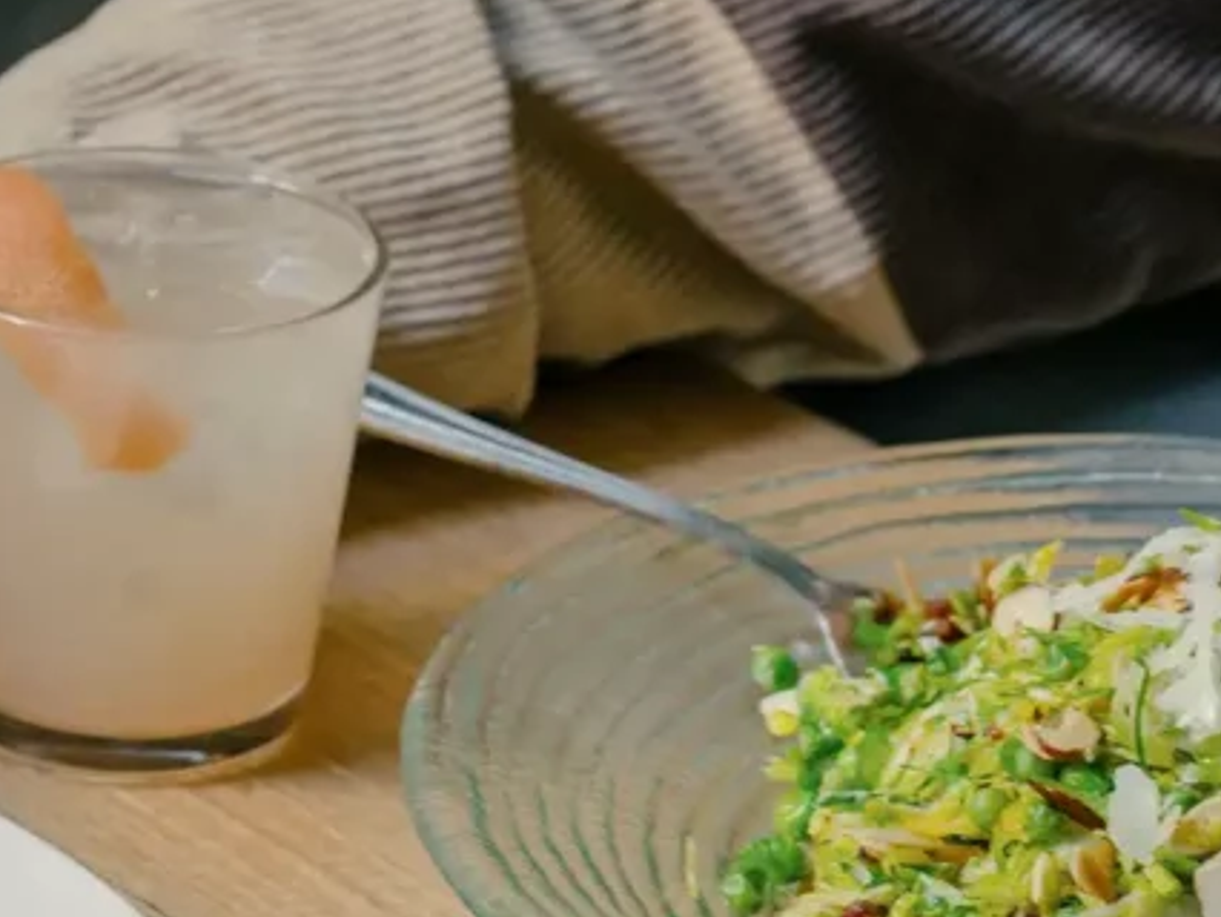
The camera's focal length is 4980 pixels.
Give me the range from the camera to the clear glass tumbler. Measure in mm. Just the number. 911
